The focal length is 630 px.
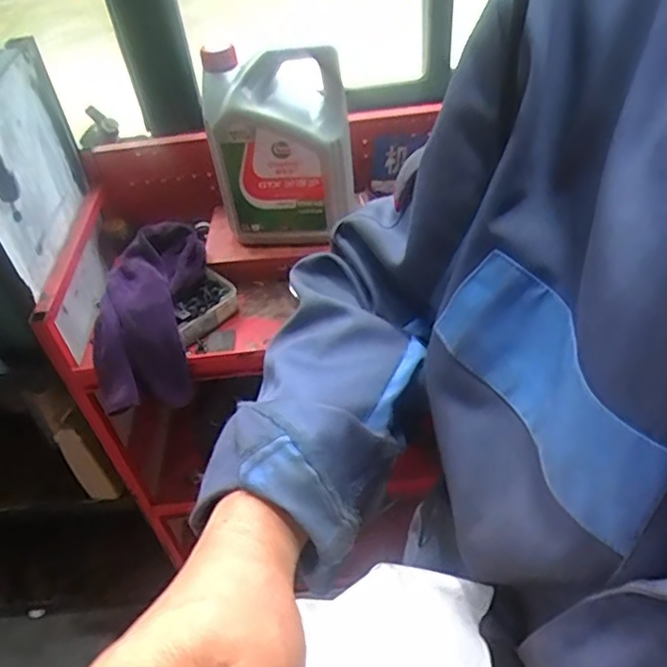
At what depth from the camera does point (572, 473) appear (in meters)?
0.239

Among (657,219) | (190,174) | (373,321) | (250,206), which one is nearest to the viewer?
(657,219)

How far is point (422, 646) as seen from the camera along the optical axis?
0.285 meters

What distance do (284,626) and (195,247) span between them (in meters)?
0.686

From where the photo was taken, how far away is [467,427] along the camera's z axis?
0.974 feet

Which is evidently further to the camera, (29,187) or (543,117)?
(29,187)

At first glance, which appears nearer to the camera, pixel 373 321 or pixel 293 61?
pixel 373 321

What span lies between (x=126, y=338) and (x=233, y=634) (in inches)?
23.69

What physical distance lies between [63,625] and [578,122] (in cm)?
151.1

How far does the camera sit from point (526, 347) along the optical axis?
0.928ft

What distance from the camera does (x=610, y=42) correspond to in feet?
0.810

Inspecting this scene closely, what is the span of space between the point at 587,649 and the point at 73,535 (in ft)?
4.346

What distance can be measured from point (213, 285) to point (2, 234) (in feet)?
0.856

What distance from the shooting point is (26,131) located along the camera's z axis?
80.5 cm

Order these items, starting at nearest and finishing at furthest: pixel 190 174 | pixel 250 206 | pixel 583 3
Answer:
pixel 583 3 → pixel 250 206 → pixel 190 174

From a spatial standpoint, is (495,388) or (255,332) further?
(255,332)

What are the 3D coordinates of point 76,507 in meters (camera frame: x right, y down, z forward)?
(-0.548, 0.371, 1.338)

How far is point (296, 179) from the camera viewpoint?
0.819 m

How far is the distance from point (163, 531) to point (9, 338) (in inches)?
15.74

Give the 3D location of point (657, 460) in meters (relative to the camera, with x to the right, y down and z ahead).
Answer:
(0.107, 0.042, 0.207)

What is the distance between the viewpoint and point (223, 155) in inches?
31.73

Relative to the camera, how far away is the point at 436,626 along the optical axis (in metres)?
0.293

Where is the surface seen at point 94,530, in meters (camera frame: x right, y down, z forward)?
(-0.524, 0.433, 1.376)
